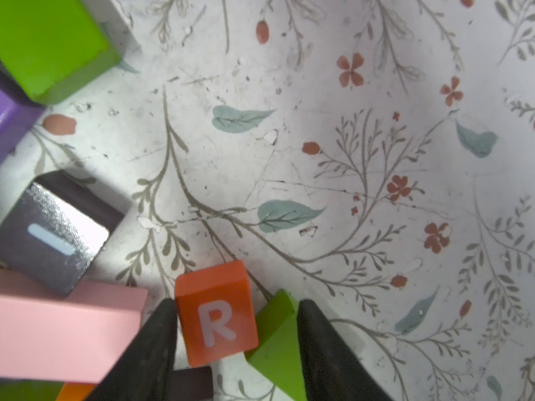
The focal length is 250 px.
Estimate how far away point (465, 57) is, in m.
0.120
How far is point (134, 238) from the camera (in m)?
0.104
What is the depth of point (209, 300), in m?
0.096
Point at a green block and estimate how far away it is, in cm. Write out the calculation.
Position in the image: (30, 16)
Endpoints: (0, 60), (82, 4)
Apparent size = √((82 − 0)² + (60 − 4)²) = 99 px
Real size ≈ 2.9 cm
Distance = focal length × real size / apparent size = 250 × 2.9 / 99 = 7.3 cm
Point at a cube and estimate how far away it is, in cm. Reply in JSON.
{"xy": [52, 234], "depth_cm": 8.5}
